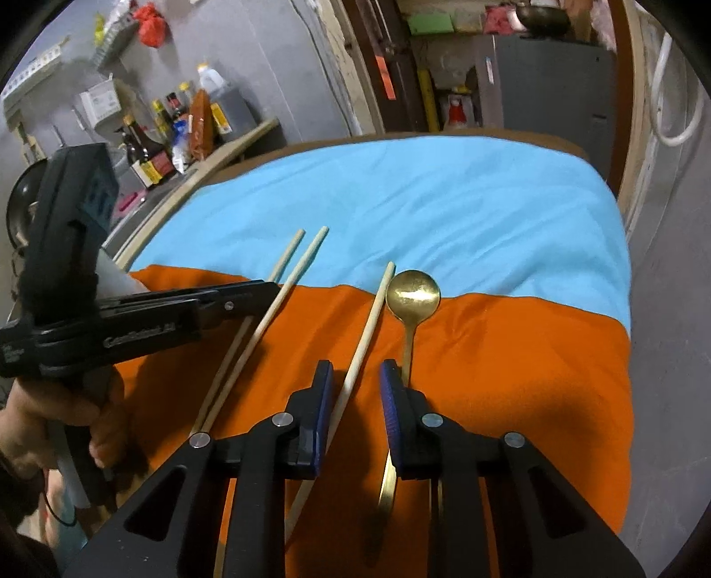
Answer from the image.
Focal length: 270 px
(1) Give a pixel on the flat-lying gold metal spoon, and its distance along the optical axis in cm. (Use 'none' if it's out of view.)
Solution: (412, 296), 13.9 cm
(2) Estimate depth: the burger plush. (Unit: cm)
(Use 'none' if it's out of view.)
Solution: none
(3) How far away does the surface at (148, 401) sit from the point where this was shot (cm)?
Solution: 14.9
